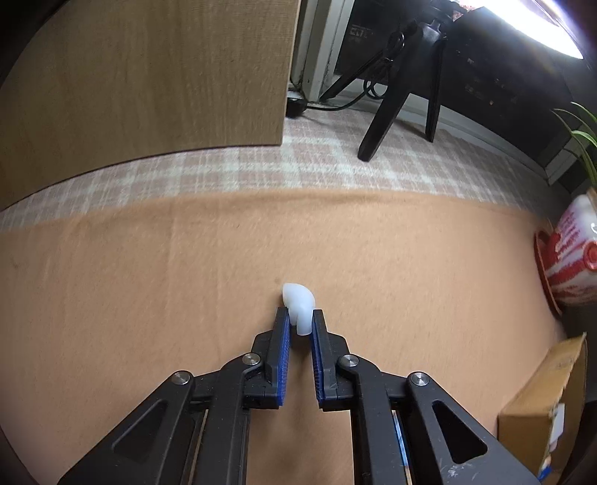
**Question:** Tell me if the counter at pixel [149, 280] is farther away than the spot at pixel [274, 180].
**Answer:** No.

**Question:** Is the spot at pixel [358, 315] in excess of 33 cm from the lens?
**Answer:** No.

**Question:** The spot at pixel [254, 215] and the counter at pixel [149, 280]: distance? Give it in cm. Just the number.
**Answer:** 8.2

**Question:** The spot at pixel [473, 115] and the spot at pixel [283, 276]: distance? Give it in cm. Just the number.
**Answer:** 48.3

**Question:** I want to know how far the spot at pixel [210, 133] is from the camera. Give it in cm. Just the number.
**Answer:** 16.6

